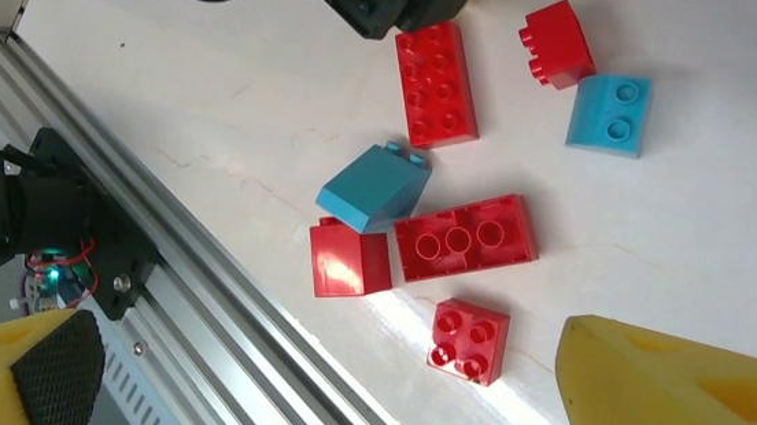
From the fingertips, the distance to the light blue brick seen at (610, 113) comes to 7.3 in.
